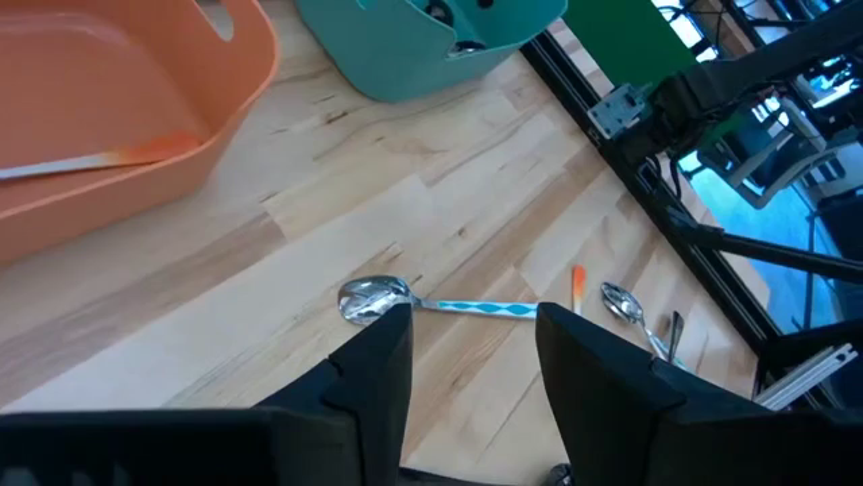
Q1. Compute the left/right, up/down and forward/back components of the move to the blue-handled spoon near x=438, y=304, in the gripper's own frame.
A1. left: 0.9 centimetres, then down: 11.8 centimetres, then forward: 23.9 centimetres

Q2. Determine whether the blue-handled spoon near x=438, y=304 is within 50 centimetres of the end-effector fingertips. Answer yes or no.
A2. yes

